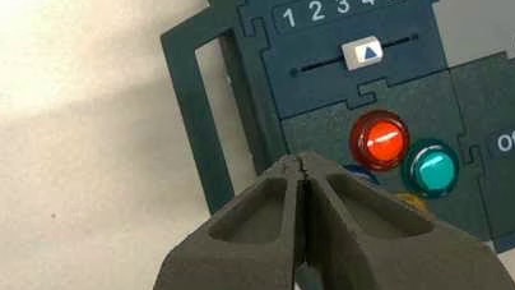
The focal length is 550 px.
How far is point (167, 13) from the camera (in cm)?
36.0
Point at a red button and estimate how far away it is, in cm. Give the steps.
Position in the image: (379, 132)
Edges: (368, 166), (389, 113)
Apparent size = sqrt((389 - 368)^2 + (166 - 113)^2) = 57 px
Actual size ≈ 3.0 cm
Distance = focal length * actual size / apparent size = 550 * 3.0 / 57 = 28.9 cm
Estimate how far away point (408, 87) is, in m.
0.300
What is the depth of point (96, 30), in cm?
35.2
